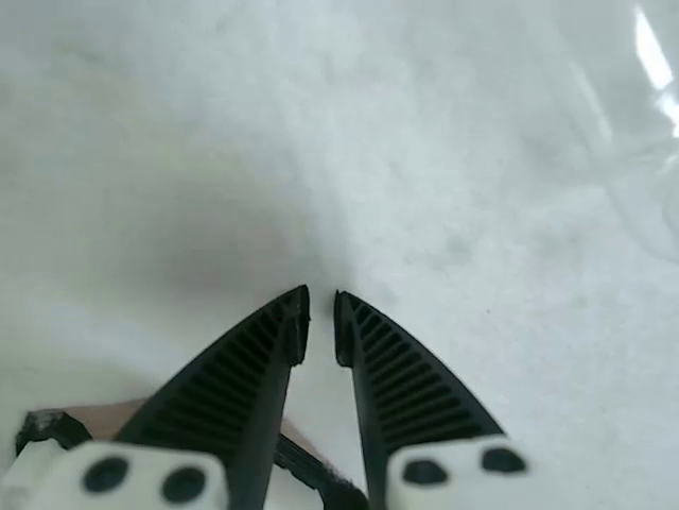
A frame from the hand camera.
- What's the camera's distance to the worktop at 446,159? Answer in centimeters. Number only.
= 13.6
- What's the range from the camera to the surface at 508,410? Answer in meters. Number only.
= 0.170
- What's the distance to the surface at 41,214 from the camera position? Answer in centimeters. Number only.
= 14.7
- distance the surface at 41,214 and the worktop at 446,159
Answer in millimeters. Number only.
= 123
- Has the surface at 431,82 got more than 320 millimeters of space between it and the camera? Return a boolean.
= False
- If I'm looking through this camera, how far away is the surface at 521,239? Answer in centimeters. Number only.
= 14.5
